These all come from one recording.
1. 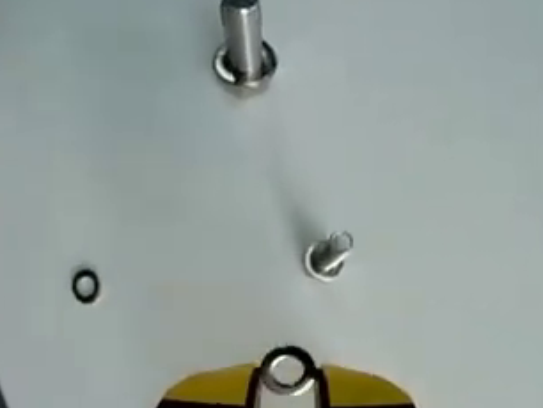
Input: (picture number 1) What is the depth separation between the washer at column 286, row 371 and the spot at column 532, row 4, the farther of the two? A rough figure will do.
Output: about 0.13 m
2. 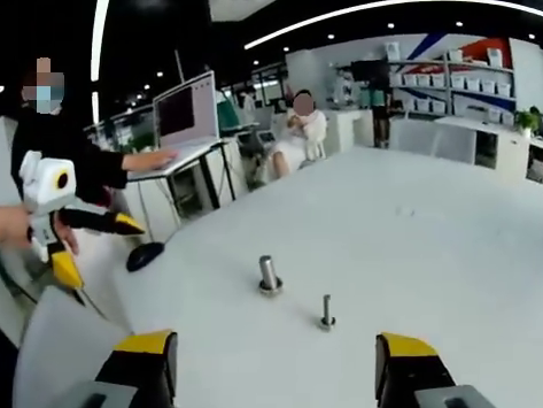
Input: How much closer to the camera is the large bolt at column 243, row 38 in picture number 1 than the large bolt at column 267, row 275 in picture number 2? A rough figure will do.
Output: 0.17 m
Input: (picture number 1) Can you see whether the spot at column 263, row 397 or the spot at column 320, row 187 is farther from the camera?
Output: the spot at column 320, row 187
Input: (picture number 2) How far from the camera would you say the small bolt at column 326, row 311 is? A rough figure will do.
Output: about 0.27 m
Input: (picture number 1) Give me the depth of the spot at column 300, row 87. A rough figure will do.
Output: about 0.22 m
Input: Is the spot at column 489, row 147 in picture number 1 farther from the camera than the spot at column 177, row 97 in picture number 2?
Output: no
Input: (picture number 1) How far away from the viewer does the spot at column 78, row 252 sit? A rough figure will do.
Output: about 0.19 m
